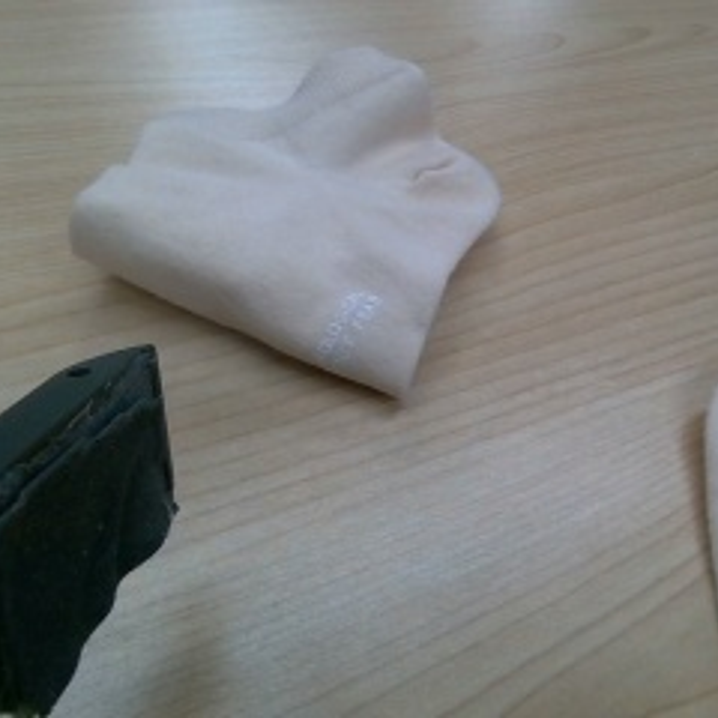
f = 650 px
> Planning a pinch grasp on the sock at (294, 216): how wide is it? In centimeters, please. Return JSON.
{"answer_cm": 8.4}
